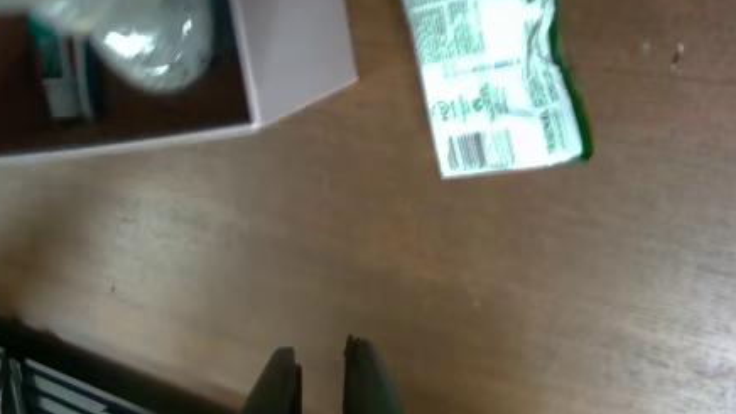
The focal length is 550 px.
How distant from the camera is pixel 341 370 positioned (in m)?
0.321

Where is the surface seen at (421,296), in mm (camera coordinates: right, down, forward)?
(26, 45, 285)

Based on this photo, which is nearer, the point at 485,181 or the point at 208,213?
the point at 485,181

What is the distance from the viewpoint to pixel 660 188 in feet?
0.754

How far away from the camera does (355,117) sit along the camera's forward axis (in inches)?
10.23

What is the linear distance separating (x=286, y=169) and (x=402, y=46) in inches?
3.48

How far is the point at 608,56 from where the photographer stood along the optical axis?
217mm

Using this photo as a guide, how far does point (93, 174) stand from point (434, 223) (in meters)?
0.218

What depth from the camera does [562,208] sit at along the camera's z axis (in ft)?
0.804

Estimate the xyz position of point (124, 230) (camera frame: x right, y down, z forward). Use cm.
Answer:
(-15.9, 1.6, 34.1)

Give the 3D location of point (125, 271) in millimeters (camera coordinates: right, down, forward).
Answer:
(-163, 43, 353)

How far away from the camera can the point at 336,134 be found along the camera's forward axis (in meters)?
0.266

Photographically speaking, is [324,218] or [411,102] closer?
[411,102]

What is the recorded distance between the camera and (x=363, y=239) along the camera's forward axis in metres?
0.283

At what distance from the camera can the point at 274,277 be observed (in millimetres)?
313

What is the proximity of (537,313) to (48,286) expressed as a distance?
1.118ft

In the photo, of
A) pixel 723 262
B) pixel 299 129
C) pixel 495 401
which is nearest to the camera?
pixel 723 262

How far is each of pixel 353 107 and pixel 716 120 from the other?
142 millimetres

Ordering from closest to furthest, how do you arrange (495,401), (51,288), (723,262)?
(723,262), (495,401), (51,288)

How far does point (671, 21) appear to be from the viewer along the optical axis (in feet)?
0.678

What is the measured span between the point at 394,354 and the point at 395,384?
0.065 ft

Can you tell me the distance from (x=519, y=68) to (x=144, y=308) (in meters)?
0.286

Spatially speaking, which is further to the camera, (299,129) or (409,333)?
(409,333)
